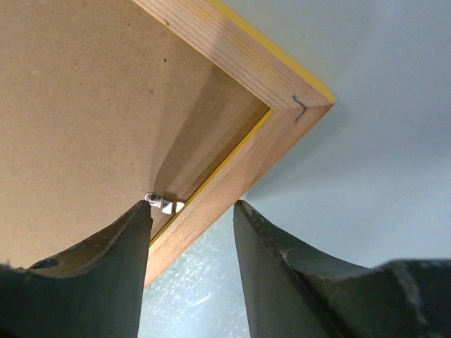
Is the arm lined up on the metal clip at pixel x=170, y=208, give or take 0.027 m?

Yep.

